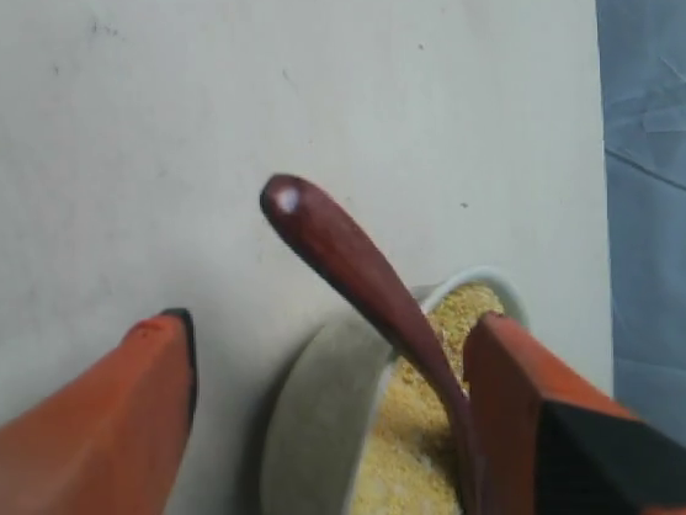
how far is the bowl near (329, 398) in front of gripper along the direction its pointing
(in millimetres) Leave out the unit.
28
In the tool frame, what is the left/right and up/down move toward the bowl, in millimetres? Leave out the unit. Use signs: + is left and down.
2, 34
